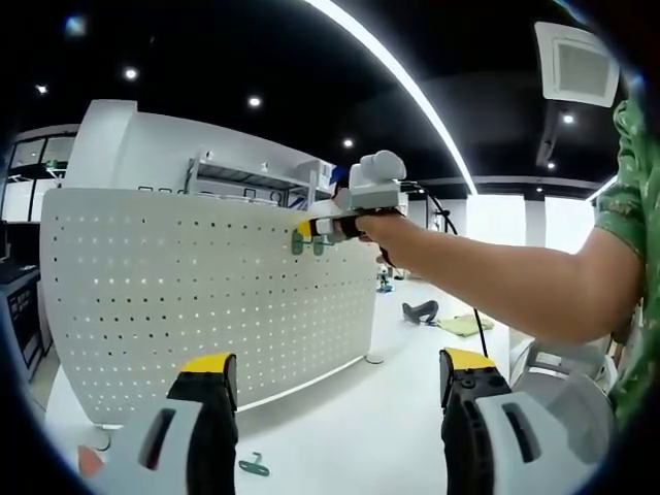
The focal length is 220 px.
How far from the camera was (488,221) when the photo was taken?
4502mm

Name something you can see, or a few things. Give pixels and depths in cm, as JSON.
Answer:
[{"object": "green hook", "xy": [297, 244], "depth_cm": 38.4}, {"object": "white perforated panel", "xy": [186, 300], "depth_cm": 24.6}, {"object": "white pegboard", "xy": [206, 300], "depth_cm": 26.9}, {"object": "white table", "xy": [351, 433], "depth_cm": 27.6}]

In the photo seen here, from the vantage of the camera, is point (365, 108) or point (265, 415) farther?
point (365, 108)

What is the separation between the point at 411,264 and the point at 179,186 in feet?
8.931

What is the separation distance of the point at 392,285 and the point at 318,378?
145.6 cm

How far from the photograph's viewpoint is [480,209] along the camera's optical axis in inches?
184.61

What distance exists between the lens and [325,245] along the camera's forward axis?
43.3cm

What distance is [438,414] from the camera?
1.003 feet

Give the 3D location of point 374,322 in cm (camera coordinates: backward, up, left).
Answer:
(-87.4, -29.1, -16.6)

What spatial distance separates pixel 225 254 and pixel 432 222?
2.095 m

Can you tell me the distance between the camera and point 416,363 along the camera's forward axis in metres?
0.526

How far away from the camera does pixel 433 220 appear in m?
2.034

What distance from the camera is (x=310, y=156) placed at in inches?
139.46

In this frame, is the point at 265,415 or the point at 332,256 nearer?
the point at 265,415

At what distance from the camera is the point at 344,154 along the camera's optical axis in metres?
3.900

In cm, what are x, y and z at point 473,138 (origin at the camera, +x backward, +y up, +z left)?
(-270.1, 188.4, -228.9)

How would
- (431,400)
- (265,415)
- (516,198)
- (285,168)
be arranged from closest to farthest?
(265,415) → (431,400) → (285,168) → (516,198)

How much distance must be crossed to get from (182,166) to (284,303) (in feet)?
8.647
